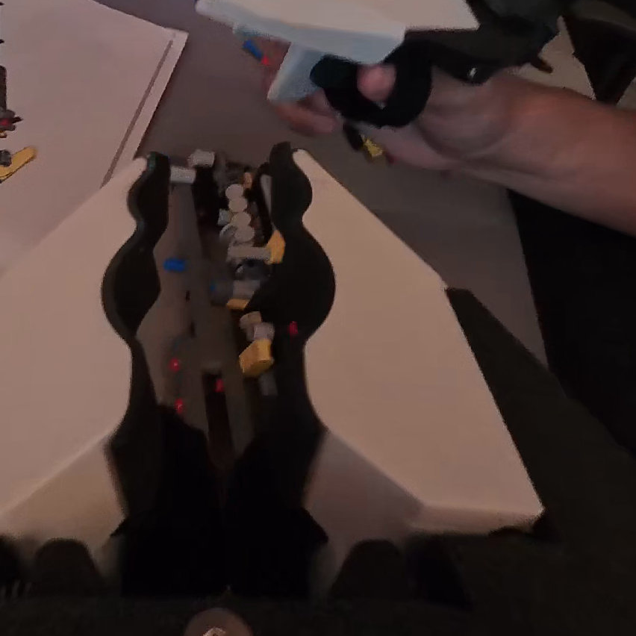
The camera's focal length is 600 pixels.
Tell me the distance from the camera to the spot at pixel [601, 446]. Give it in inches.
approximately 3.2 inches

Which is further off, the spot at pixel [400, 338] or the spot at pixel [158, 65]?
the spot at pixel [158, 65]

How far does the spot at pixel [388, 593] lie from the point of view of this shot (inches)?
approximately 2.5 inches

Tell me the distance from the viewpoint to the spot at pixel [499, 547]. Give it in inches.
approximately 2.7 inches

